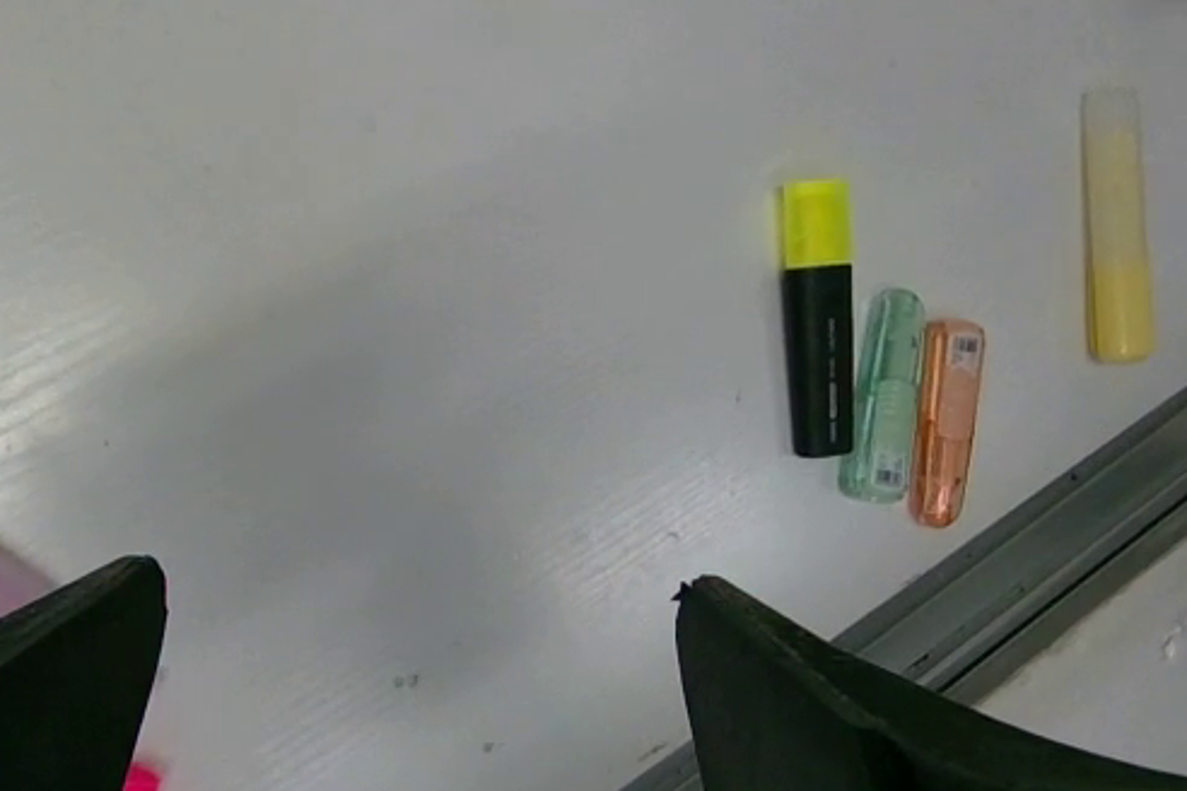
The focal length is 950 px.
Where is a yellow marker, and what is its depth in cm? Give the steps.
Location: (1120, 321)
Edges: (1113, 89), (1122, 359)
Size in pixels = sqrt((1122 - 1113)^2 + (359 - 89)^2) = 270 px
Actual size: about 11.8 cm
Depth = focal length * actual size / size in pixels = 950 * 11.8 / 270 = 41.5 cm
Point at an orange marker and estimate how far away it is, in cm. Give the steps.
Location: (954, 341)
Edges: (937, 527), (956, 320)
Size in pixels = sqrt((956 - 937)^2 + (527 - 320)^2) = 208 px
Actual size: about 8.4 cm
Depth = focal length * actual size / size in pixels = 950 * 8.4 / 208 = 38.4 cm
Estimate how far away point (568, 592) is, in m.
0.34
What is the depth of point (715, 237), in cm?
35.4
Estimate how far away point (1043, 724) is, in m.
0.42
